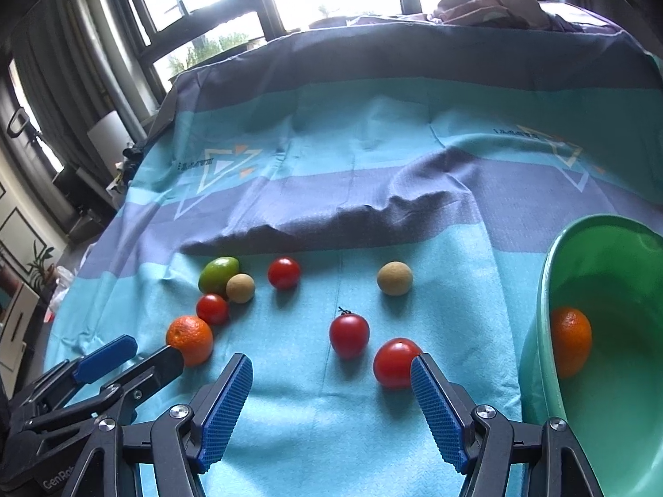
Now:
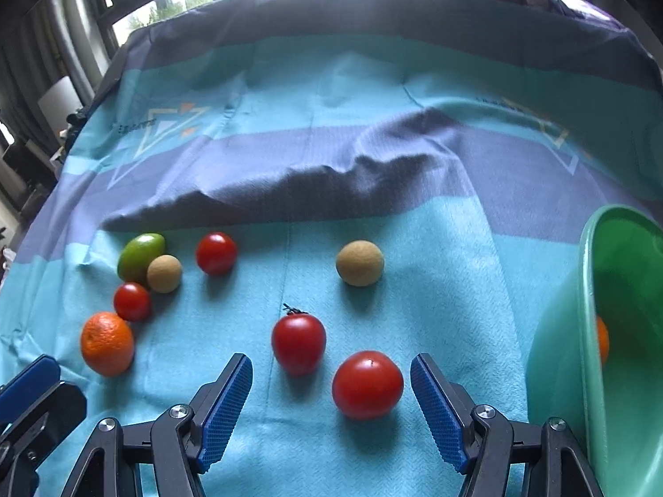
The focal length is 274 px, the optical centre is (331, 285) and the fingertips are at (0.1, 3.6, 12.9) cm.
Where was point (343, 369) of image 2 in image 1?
[380, 352]
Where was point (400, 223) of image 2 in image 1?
[425, 247]
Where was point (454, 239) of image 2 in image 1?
[463, 256]
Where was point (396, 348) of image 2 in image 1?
[422, 340]
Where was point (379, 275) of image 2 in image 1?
[409, 287]
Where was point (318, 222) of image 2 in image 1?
[363, 249]
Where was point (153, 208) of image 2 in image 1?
[227, 237]
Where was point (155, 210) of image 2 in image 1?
[230, 239]
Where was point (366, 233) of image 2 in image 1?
[400, 256]
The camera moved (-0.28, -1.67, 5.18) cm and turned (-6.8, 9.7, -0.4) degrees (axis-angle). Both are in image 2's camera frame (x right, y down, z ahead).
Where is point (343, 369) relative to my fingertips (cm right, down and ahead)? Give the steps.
Same point in image 1: (380, 352)
Lens distortion: small
Corrected for the turn = (380, 352) rotated by (6.8, -9.7, 0.4) degrees = (332, 318)
Parallax in y = 318 - 369 = -51 px
Pixels from centre = 318 - 285 = 33 px
Depth = (focal length × move down - pixels from centre × move ahead) / parallax = (274 × (-1.67) - 33 × 5.18) / (-51) = (-457.58 - 170.94) / (-51) = -628.52 / (-51) = 12.3 cm
Right of the camera = (x - centre x) × depth / focal length = (343 - 331) × 12.3 / 274 = 0.5 cm
Down from the camera = (y - centre y) × depth / focal length = (369 - 285) × 12.3 / 274 = 3.8 cm
From the fingertips = (right, down, depth) - fingertips = (0.5, 3.8, 12.3) - (0.1, 3.6, 12.9) = (0.4, 0.2, -0.6) cm
Is that point where the fingertips would close? yes
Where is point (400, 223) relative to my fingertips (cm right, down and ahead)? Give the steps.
Same point in image 1: (425, 247)
Lens distortion: too large to triangulate
Estimated depth ≈ 16.5 cm
Right of the camera ≈ 4.3 cm
Down from the camera ≈ -3.9 cm
From the fingertips = (right, down, depth) - fingertips = (4.3, -3.9, 16.5) - (0.1, 3.6, 12.9) = (4.2, -7.5, 3.6) cm
Is that point where the fingertips would close? no
